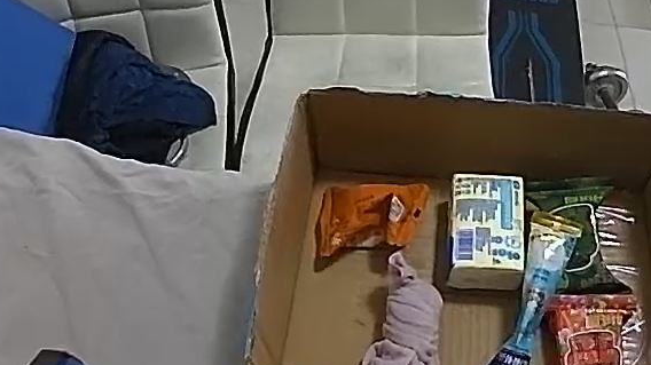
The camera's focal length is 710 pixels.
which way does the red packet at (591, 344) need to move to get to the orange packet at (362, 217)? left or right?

left

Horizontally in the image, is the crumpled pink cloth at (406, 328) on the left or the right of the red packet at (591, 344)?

left

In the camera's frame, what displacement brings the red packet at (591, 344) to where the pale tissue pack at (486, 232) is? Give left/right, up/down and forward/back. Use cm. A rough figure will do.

8 cm left, 8 cm up, 5 cm forward

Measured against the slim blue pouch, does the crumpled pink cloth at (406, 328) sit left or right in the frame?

left

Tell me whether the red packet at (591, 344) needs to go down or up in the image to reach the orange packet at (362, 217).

up

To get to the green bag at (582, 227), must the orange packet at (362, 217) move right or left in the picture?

right

